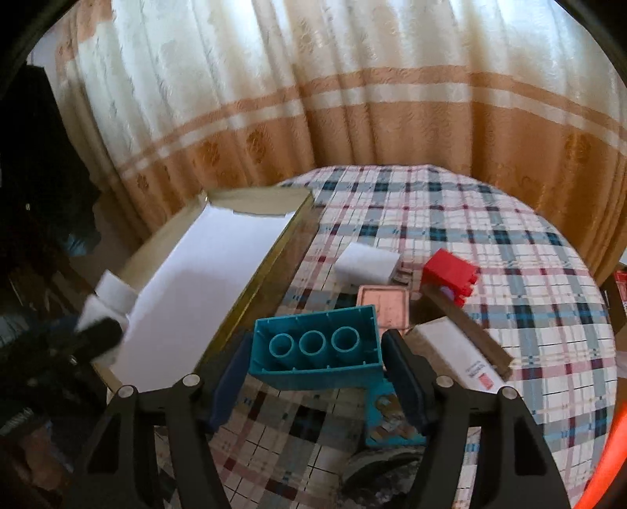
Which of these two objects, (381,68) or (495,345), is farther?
(381,68)

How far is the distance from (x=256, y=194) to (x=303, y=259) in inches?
4.95

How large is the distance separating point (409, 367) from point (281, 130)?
0.569 metres

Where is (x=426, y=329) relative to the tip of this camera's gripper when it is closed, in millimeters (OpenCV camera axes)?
(66, 0, 2)

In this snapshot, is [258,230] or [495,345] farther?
[258,230]

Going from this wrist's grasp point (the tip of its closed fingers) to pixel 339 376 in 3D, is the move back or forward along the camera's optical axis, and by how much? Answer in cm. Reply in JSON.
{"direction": "back", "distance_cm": 2.7}

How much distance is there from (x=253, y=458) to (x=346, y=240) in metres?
0.234

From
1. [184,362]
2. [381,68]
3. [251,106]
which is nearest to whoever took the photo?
[184,362]

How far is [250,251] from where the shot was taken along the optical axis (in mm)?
280

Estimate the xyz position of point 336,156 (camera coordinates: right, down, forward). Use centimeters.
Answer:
(4.2, -23.7, 46.2)

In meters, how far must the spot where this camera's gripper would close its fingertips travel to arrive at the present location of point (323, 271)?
0.122

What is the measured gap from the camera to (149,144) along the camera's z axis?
2.018ft

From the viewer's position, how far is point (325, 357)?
0.107 meters

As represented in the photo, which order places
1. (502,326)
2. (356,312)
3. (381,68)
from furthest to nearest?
(381,68), (502,326), (356,312)

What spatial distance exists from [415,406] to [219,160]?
0.703 meters

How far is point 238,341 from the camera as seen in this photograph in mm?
102

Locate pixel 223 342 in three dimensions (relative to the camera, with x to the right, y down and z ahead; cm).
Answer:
(-6.4, 5.0, 15.2)

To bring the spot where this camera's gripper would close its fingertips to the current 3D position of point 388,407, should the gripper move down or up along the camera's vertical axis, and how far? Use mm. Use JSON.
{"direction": "down", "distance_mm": 42}

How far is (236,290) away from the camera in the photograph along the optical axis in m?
0.235

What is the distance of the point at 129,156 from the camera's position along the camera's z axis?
2.040ft

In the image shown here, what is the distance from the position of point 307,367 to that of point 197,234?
11.22 inches

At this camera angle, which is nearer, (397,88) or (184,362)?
(184,362)

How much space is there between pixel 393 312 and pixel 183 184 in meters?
0.750

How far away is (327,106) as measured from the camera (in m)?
0.385

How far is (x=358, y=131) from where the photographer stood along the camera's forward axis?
400 mm

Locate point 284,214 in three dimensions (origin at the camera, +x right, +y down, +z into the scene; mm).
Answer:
(-43, -75, 319)

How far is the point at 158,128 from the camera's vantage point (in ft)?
1.691
